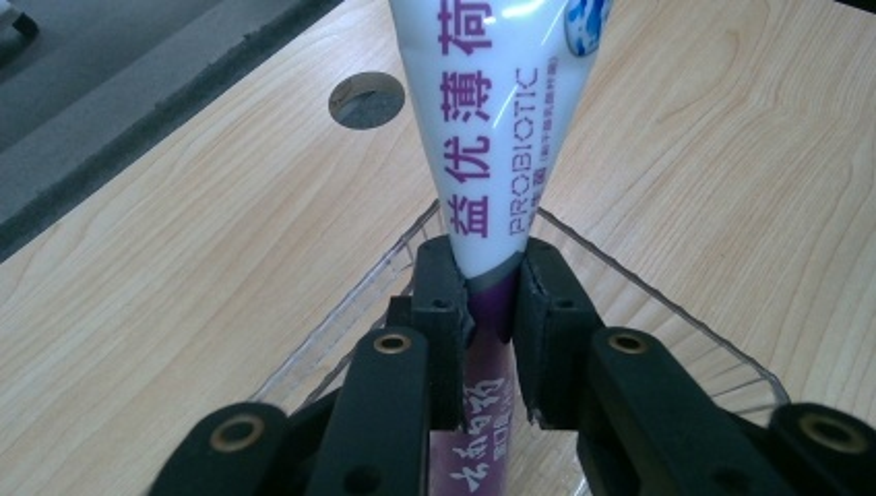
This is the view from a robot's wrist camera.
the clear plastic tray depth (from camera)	0.18 meters
